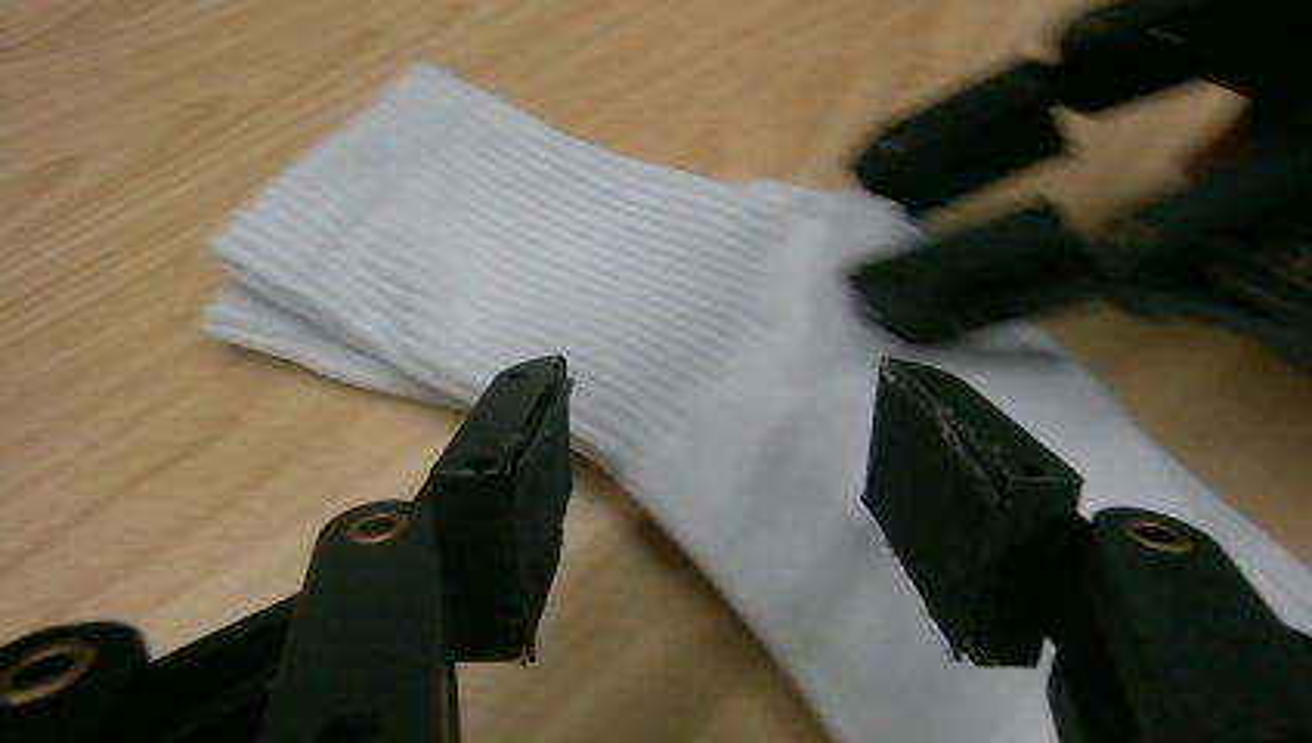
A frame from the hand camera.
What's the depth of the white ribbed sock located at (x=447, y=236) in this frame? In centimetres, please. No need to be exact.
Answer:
15 cm
